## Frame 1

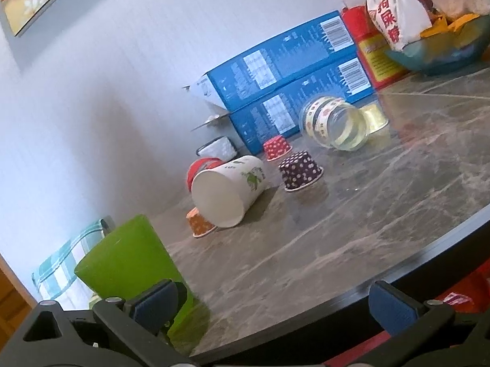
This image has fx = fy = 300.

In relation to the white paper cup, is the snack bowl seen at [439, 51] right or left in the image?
right

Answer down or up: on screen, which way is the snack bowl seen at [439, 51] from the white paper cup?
up

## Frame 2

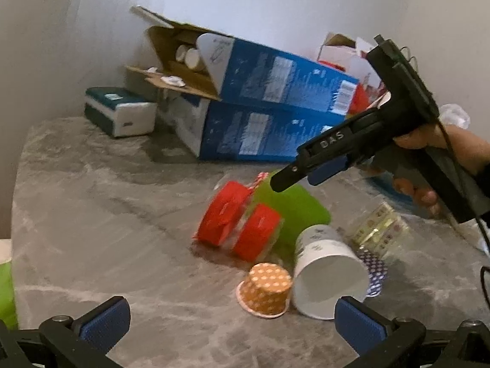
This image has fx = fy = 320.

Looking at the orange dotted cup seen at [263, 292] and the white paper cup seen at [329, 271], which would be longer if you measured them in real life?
white paper cup

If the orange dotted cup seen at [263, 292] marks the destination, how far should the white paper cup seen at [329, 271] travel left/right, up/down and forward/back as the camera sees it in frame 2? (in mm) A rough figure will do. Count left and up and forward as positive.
[55, -17, 3]

